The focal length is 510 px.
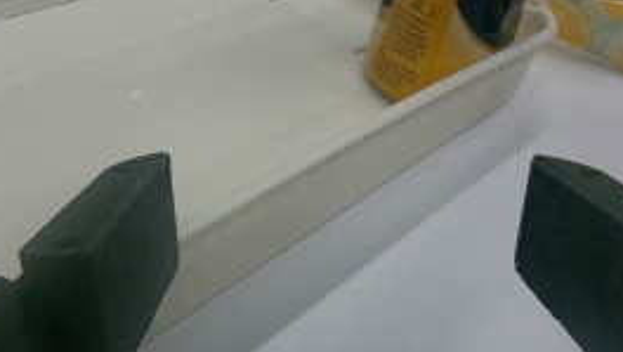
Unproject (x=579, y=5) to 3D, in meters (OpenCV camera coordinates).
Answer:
(0.135, -0.086, 0.261)

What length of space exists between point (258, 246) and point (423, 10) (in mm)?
113

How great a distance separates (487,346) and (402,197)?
6.2 centimetres

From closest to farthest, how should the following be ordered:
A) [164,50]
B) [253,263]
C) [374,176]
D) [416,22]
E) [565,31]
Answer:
[253,263] < [374,176] < [416,22] < [164,50] < [565,31]

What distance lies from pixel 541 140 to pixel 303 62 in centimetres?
11.4

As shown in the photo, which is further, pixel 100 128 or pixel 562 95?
pixel 562 95

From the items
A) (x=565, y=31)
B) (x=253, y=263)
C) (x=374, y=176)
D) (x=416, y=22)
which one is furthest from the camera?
(x=565, y=31)

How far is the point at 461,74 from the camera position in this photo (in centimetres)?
18.9

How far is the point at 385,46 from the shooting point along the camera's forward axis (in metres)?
0.218

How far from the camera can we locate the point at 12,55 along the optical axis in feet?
0.745

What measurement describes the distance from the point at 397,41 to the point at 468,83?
37mm

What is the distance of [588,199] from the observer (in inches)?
3.37

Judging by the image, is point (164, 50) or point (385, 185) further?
point (164, 50)

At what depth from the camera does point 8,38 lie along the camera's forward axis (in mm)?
235

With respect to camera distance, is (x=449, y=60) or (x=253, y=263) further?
(x=449, y=60)

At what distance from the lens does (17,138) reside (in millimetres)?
190

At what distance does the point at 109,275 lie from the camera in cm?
7.7

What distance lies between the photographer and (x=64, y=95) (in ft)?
0.692

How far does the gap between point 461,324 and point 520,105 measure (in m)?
0.132

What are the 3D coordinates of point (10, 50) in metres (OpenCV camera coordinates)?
(-0.132, -0.055, 0.229)

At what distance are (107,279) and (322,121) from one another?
0.490ft

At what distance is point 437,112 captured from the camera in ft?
0.618

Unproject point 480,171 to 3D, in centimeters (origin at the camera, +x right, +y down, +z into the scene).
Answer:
(6.8, -0.2, 20.6)
